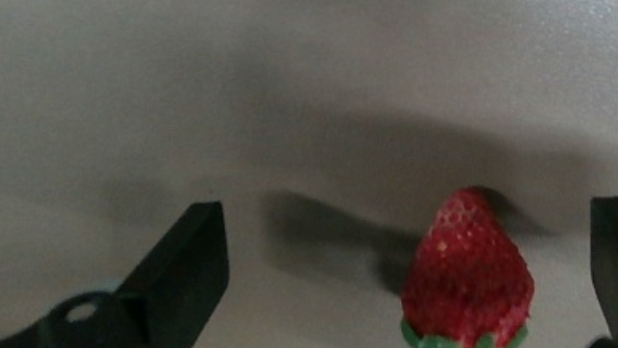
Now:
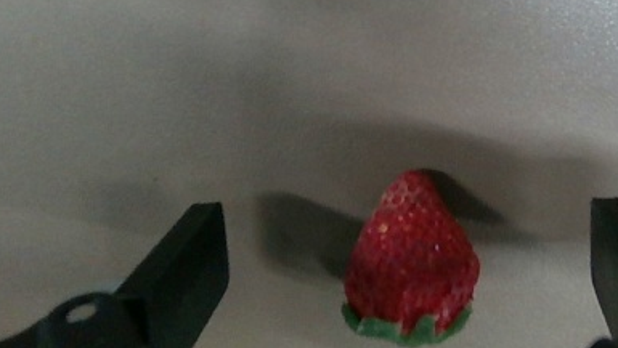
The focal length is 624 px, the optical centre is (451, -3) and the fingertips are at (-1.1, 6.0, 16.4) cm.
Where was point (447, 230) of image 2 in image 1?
[503, 249]
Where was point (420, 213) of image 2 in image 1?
[478, 231]
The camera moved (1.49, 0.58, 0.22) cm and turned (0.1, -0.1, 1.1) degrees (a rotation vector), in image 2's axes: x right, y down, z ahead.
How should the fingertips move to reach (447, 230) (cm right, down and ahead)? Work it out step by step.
In image 1: (503, 249)
Lens distortion: small
With the camera's turn undone = (503, 249) rotated by (-0.1, 0.1, -1.1) degrees = (509, 249)
Shift in x = 509 - 447 = 62 px
Pixels from centre = 509 - 451 = 58 px
Depth = (focal length · move right - pixels from centre · move ahead) / shift = (624 · 1.49 - 58 · 0.22) / 62 = (929.76 - 12.76) / 62 = 917 / 62 = 14.8 cm
Right of the camera = (x - centre x) · depth / focal length = (447 - 451) · 14.8 / 624 = -0.1 cm
Down from the camera = (y - centre y) · depth / focal length = (230 - (-3)) · 14.8 / 624 = 5.5 cm
From the fingertips = (right, down, depth) - fingertips = (-0.1, 5.5, 14.8) - (-1.1, 6.0, 16.4) = (1.0, -0.5, -1.6) cm
Between the fingers? yes
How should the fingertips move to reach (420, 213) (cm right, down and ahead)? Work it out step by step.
In image 1: (478, 231)
Lens distortion: small
With the camera's turn undone = (478, 231) rotated by (-0.1, 0.1, -1.1) degrees = (484, 232)
Shift in x = 484 - 420 = 64 px
Pixels from centre = 484 - 451 = 33 px
Depth = (focal length · move right - pixels from centre · move ahead) / shift = (624 · 1.49 - 33 · 0.22) / 64 = (929.76 - 7.26) / 64 = 922.5 / 64 = 14.4 cm
Right of the camera = (x - centre x) · depth / focal length = (420 - 451) · 14.4 / 624 = -0.7 cm
Down from the camera = (y - centre y) · depth / focal length = (213 - (-3)) · 14.4 / 624 = 5.0 cm
From the fingertips = (right, down, depth) - fingertips = (-0.7, 5.0, 14.4) - (-1.1, 6.0, 16.4) = (0.4, -1.0, -2.0) cm
Between the fingers? maybe
